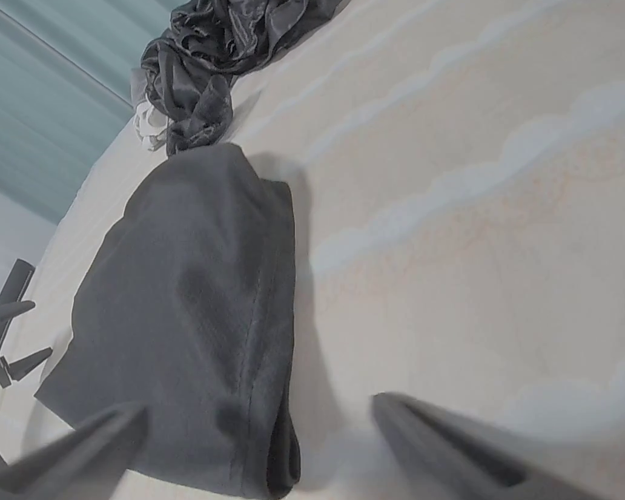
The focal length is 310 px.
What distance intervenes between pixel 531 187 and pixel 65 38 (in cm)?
185.3

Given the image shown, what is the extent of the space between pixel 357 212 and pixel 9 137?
220.3cm

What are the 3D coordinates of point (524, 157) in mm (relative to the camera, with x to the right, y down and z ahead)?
(89, -37, 117)

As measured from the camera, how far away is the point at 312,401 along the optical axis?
11.6 cm

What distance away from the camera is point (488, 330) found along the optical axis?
0.313 ft

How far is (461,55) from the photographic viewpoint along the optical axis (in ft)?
0.55

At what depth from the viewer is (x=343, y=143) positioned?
0.625 ft

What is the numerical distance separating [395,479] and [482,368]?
43mm

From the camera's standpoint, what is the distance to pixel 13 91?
1.09 m

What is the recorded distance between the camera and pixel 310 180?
19.1cm

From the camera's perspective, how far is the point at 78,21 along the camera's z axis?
996mm

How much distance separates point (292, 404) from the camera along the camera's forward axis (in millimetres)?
120

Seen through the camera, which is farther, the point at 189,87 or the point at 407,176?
the point at 189,87

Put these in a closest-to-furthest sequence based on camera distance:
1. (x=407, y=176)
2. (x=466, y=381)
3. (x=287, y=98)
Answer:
(x=466, y=381), (x=407, y=176), (x=287, y=98)

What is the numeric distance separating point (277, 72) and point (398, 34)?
0.16m

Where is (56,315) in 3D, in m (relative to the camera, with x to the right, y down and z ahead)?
(-0.409, 0.110, 0.393)

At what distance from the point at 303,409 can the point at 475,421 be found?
6.3 centimetres

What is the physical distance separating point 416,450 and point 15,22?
79.17 inches

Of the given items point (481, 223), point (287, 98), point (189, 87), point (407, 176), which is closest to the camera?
point (481, 223)

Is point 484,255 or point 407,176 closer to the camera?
point 484,255

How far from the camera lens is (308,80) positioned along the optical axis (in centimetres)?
27.0

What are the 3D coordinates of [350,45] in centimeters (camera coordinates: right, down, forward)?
(4.1, -18.7, 26.0)

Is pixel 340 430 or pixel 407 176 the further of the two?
pixel 407 176
